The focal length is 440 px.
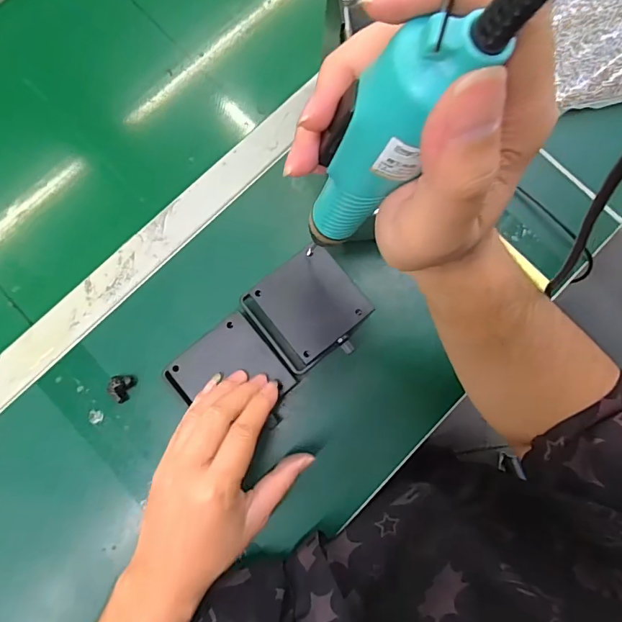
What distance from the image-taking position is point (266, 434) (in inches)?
16.18

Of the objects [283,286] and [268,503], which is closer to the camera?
[268,503]

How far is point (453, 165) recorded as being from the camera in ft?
0.442

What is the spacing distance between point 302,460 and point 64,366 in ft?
0.786

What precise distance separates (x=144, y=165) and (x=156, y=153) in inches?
0.84

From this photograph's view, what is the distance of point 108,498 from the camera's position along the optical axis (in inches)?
15.87

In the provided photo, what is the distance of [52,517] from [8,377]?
5.31 inches

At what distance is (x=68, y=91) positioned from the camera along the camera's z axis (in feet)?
1.544

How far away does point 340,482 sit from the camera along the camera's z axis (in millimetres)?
410

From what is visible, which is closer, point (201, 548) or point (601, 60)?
point (201, 548)

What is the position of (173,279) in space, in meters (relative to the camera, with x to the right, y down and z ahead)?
(-0.135, -0.031, 0.430)

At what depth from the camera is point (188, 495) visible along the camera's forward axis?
302mm

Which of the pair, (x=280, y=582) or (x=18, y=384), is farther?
(x=18, y=384)

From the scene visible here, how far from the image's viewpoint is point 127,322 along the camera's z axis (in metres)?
0.420

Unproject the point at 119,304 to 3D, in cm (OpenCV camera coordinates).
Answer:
(-18.6, -0.7, 42.2)

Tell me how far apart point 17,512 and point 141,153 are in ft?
1.339

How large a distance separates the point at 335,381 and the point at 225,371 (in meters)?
0.111

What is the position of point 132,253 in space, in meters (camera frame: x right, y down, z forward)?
(-0.176, -0.057, 0.428)

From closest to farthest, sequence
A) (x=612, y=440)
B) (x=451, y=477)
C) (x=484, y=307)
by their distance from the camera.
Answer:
(x=484, y=307) < (x=612, y=440) < (x=451, y=477)

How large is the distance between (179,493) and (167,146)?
0.422 meters

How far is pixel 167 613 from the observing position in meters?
0.305

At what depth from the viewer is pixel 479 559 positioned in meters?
0.270

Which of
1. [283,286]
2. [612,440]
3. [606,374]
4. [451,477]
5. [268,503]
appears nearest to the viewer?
[612,440]
